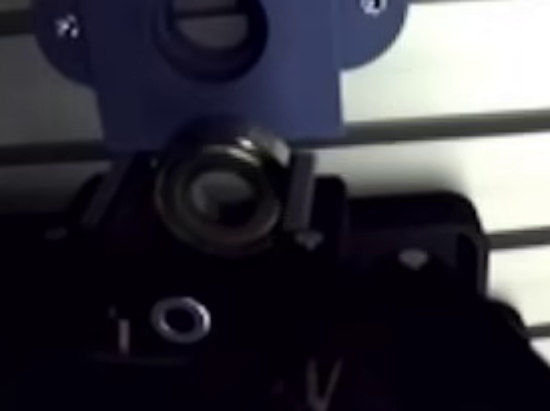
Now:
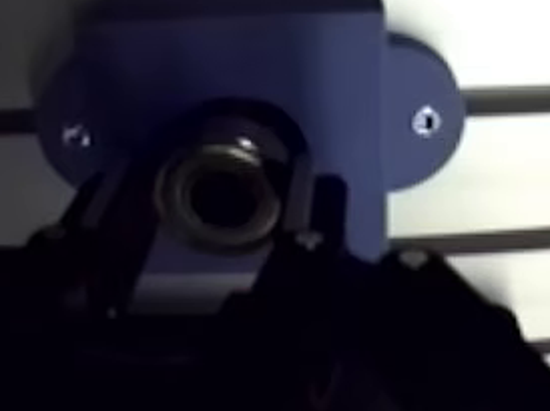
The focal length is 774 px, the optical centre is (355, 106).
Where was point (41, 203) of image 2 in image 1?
[38, 98]
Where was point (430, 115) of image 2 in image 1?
out of view
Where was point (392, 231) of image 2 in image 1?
[347, 115]
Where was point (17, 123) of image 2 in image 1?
[17, 23]
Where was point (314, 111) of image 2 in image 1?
out of view
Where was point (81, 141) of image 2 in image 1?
[72, 32]
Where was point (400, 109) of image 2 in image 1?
out of view
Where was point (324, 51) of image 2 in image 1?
out of view
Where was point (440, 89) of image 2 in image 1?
out of view
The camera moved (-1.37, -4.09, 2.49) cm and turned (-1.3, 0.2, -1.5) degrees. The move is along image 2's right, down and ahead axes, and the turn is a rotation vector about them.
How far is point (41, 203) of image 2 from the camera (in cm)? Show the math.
Same point in image 1: (38, 98)
Lens distortion: too large to triangulate
Depth: about 22.5 cm
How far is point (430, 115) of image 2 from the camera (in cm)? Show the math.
Same point in image 1: out of view, so can't triangulate
Depth: about 20.9 cm
